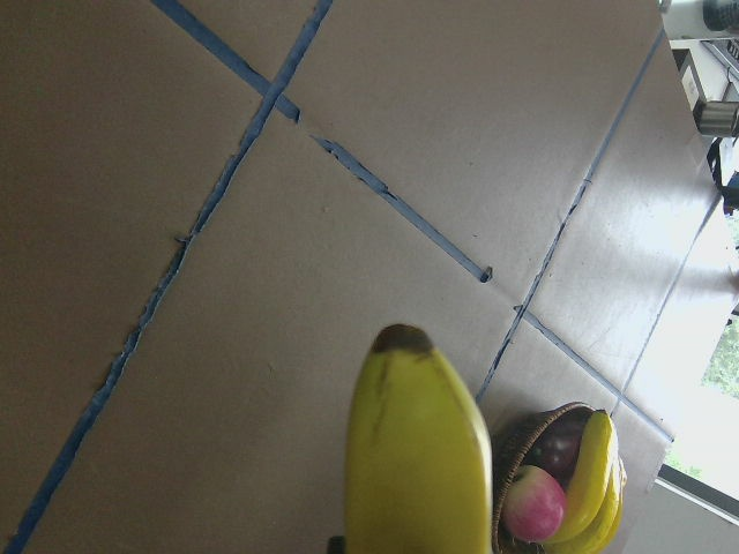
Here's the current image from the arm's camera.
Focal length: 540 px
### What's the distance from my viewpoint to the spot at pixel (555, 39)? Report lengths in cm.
The depth is 52.9 centimeters.

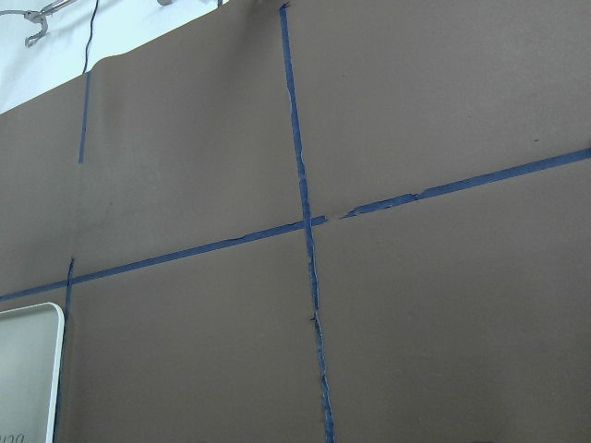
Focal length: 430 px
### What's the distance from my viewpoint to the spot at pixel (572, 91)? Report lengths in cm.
The depth is 42.6 centimeters.

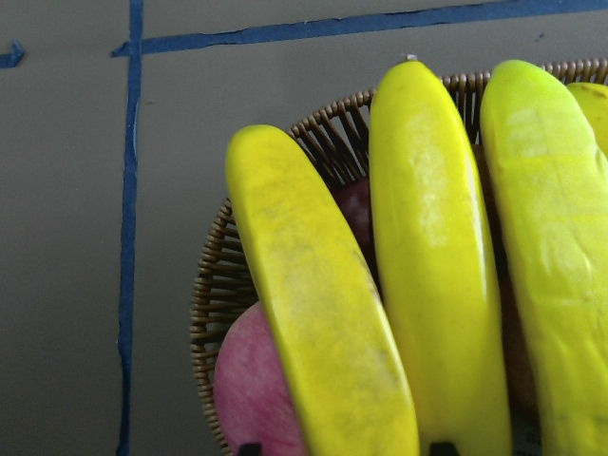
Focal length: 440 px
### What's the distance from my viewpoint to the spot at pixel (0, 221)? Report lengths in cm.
The depth is 30.0 centimeters.

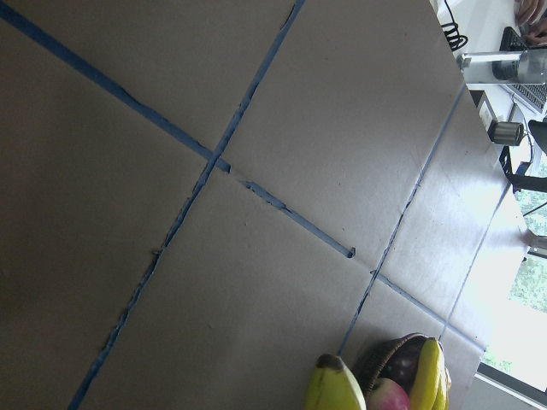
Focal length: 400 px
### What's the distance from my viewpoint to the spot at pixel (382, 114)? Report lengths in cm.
The depth is 58.8 centimeters.

